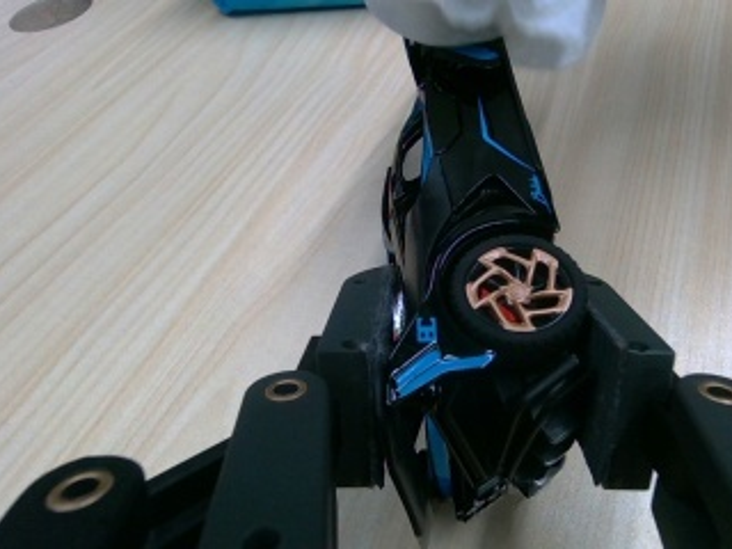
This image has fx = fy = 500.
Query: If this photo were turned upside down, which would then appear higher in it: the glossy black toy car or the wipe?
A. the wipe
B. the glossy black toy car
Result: B
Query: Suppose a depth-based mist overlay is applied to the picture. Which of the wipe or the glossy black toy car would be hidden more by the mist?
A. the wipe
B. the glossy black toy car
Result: A
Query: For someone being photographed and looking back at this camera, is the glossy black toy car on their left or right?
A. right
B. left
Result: B
